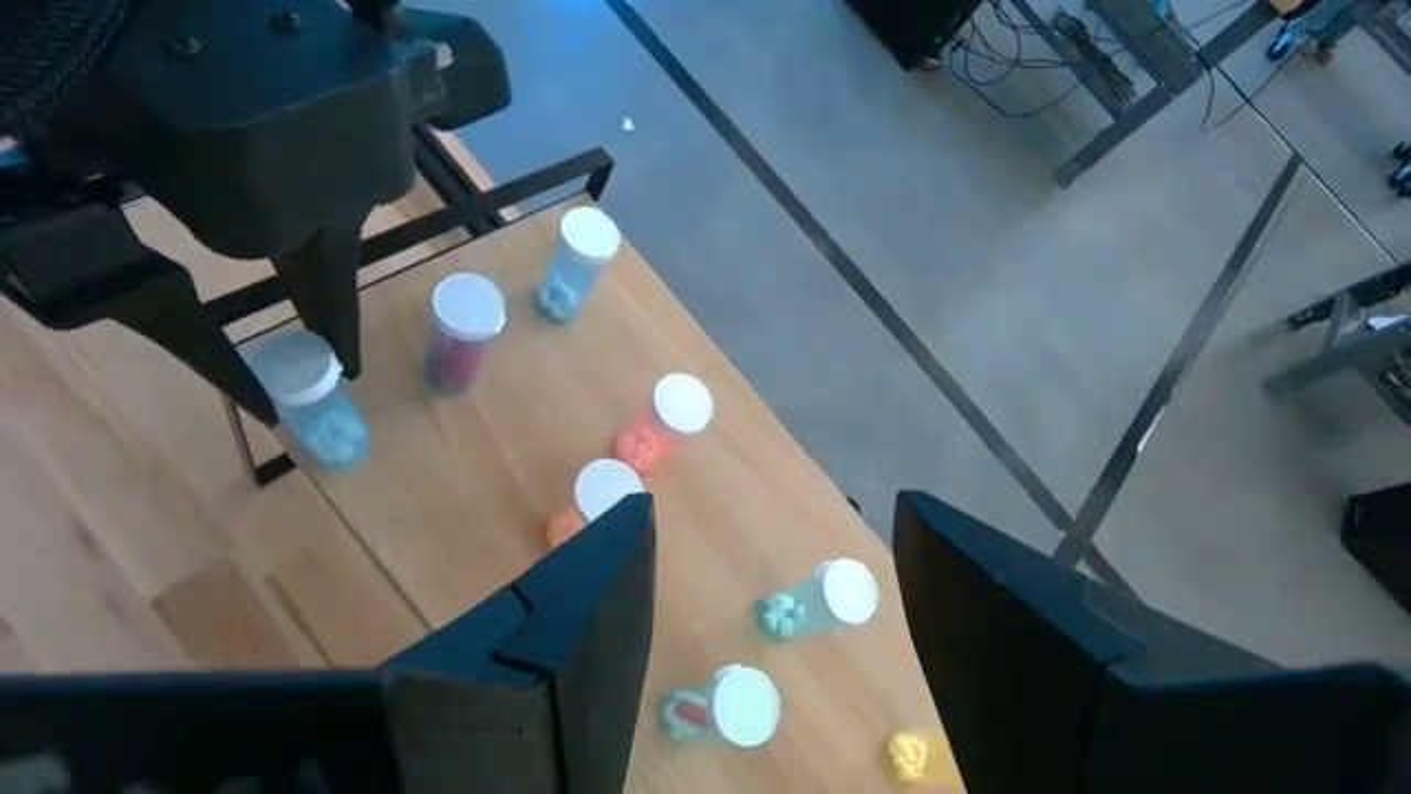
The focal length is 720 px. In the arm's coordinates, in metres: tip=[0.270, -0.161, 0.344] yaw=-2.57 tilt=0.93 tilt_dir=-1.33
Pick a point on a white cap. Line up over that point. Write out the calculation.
White cap: at (468, 298)
Where the gripper would land: (529, 684)
Gap right in the picture ≈ -0.052 m
Gap up in the picture ≈ 0.128 m
Picture right, in the arm's axes = (cos(yaw), sin(yaw)) = (cos(-2.57), sin(-2.57)) = (-0.841, -0.541)
Picture up, in the arm's axes = (-sin(yaw), cos(yaw)) = (0.541, -0.841)
Move = gap right × picture right + gap up × picture up = -0.052 × (-0.841, -0.541) + 0.128 × (0.541, -0.841) = (0.113, -0.080) m
Target = tip + move = (0.270, -0.161) + (0.113, -0.080) = (0.383, -0.241) m
Length of the move = √(0.113² + (-0.080)²) = 0.138 m
Lined up to begin with (within 0.02 m)? 0.138 ≥ 0.02, so no
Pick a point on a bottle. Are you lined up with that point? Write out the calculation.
Bottle: at (296, 365)
Where the gripper would land: (529, 684)
Gap right in the picture ≈ -0.100 m
Gap up in the picture ≈ 0.086 m
Picture right, in the arm's axes = (cos(yaw), sin(yaw)) = (cos(-2.57), sin(-2.57)) = (-0.841, -0.541)
Picture up, in the arm's axes = (-sin(yaw), cos(yaw)) = (0.541, -0.841)
Move = gap right × picture right + gap up × picture up = -0.100 × (-0.841, -0.541) + 0.086 × (0.541, -0.841) = (0.131, -0.018) m
Target = tip + move = (0.270, -0.161) + (0.131, -0.018) = (0.401, -0.179) m
Length of the move = √(0.131² + (-0.018)²) = 0.132 m
Lined up (within 0.02 m)? 0.132 ≥ 0.02, so no
